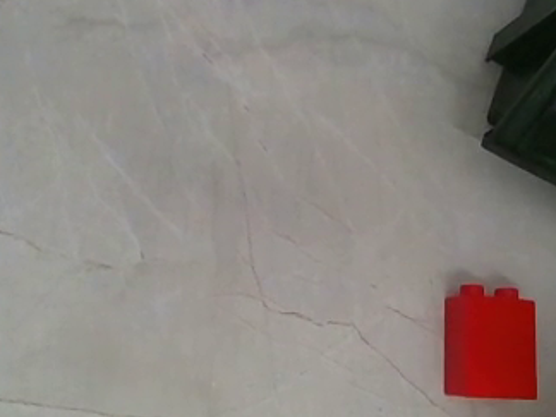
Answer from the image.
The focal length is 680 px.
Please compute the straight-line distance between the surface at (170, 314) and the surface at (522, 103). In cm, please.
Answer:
Approx. 14.7 cm
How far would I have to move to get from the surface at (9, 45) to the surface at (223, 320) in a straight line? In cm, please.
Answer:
Approx. 12.3 cm
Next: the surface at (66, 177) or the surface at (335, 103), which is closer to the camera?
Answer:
The surface at (66, 177)
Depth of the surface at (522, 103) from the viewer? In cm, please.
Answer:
Approx. 24.6 cm
